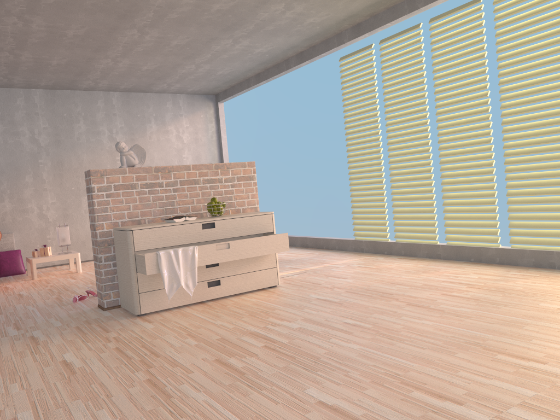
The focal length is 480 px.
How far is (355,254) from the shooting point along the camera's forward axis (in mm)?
5394

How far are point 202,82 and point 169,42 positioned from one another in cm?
192

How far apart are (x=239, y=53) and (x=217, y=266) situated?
323 cm

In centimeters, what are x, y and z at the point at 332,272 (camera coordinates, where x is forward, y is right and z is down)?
(439, 48, 56)

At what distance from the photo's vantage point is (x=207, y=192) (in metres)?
4.09

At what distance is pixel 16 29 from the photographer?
446 cm

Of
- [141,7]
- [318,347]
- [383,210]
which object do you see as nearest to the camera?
[318,347]

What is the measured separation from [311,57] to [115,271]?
3595 mm

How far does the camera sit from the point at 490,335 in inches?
90.9

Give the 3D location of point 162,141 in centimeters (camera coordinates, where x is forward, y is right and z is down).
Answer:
(765, -185, -108)

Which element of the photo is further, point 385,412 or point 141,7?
point 141,7

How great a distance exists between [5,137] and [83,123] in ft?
3.37

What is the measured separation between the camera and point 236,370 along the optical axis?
7.05ft

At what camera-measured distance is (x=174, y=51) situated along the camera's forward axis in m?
5.54

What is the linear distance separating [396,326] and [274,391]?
0.96 meters

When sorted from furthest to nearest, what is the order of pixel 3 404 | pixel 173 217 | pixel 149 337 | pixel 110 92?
1. pixel 110 92
2. pixel 173 217
3. pixel 149 337
4. pixel 3 404

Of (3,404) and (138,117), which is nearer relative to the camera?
(3,404)

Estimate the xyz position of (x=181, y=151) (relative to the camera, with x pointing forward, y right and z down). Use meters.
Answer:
(7.82, -1.58, -0.94)

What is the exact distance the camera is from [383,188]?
5.12m

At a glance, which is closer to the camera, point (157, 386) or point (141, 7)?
point (157, 386)

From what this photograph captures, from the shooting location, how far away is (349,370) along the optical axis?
80.0 inches

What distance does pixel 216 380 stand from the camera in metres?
2.05

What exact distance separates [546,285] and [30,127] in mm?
6427
